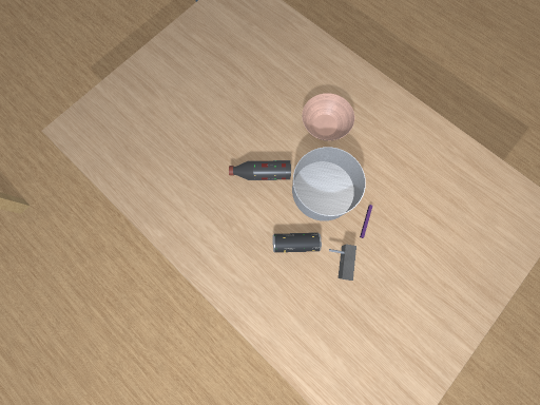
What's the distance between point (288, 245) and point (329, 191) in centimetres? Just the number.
22
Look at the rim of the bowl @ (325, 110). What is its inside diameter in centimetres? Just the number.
16
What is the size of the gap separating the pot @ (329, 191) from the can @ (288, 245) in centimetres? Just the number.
4
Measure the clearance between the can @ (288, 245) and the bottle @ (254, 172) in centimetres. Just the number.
16
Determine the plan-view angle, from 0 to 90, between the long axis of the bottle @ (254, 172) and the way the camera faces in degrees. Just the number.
88
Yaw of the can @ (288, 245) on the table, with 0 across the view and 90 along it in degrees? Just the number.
2
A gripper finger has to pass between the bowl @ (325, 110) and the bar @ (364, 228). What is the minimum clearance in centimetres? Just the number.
22
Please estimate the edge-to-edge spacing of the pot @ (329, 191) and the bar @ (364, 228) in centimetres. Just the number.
5
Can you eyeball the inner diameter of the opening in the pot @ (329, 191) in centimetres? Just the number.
19
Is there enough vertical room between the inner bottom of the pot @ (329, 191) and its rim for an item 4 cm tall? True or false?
true
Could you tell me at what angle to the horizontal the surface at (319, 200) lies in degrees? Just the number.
0
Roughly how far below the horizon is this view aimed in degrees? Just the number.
76
